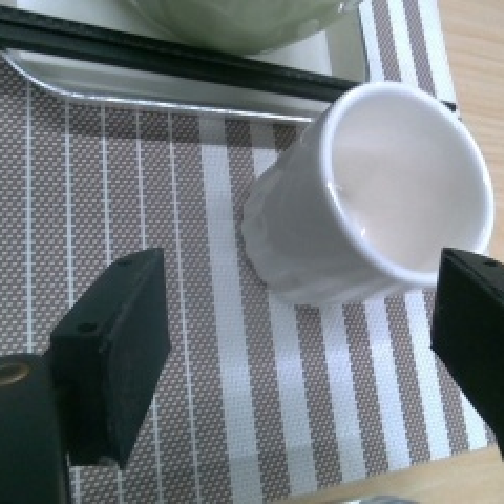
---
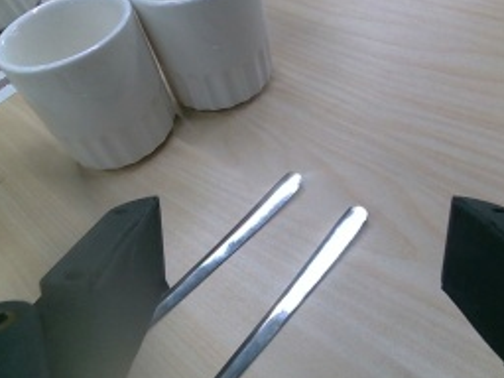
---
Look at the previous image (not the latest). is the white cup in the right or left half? Right.
